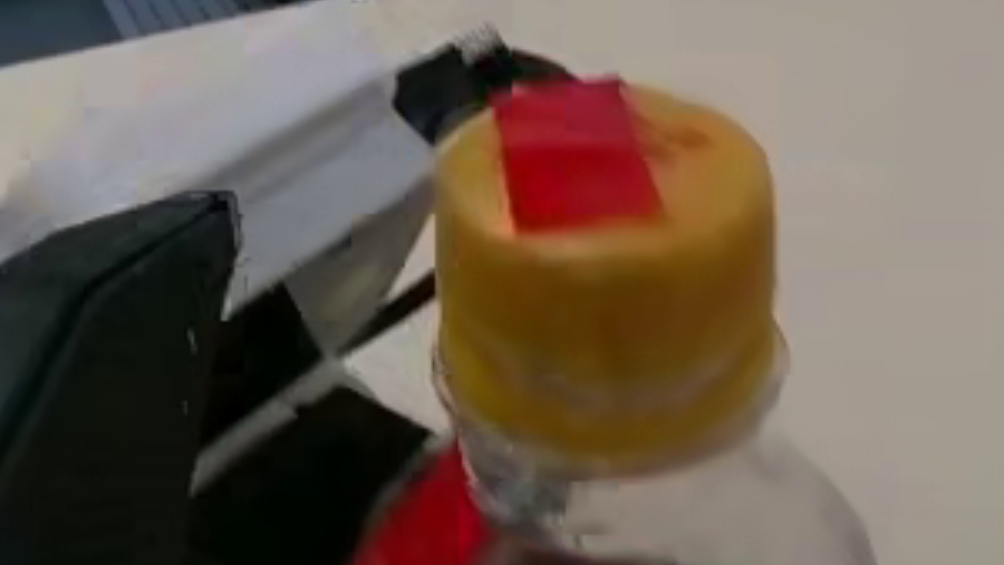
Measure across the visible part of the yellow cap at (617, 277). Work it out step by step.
True size ≈ 2.4 cm
Endpoints: (440, 283), (775, 273)
Size in pixels = sqrt((775 - 440)^2 + (283 - 273)^2) = 335 px
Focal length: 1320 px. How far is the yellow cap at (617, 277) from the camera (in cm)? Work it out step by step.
Depth = focal length * true size / size in pixels = 1320 * 2.4 / 335 = 9.5 cm
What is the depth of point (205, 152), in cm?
14.8
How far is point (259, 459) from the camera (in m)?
0.180
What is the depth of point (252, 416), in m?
0.174
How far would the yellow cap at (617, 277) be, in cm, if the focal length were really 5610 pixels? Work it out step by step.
Depth = focal length * true size / size in pixels = 5610 * 2.4 / 335 = 40.2 cm
